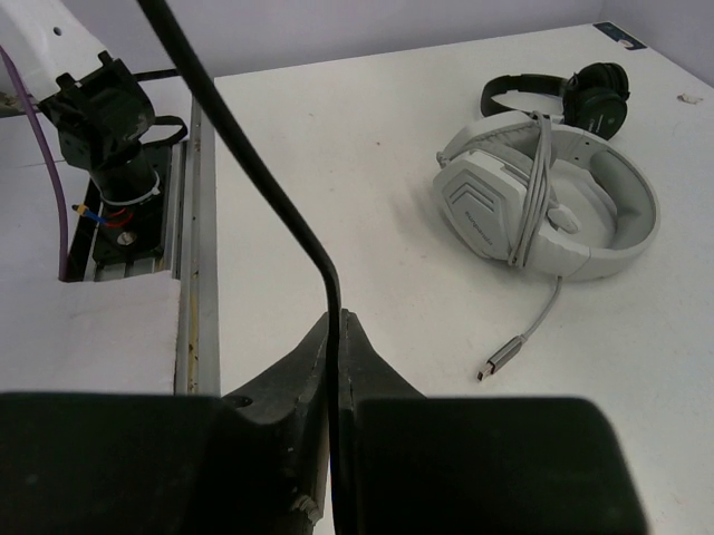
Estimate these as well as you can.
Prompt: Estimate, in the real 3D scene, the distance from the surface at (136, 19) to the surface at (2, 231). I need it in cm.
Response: 37.1 cm.

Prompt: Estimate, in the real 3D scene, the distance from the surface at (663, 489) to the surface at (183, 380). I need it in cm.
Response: 36.2 cm.

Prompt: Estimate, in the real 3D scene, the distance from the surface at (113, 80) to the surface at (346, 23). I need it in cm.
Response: 43.6 cm.

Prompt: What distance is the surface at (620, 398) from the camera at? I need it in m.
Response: 0.333 m.

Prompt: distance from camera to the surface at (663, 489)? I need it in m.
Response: 0.292 m.

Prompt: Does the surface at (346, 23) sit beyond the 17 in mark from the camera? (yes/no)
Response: Yes.

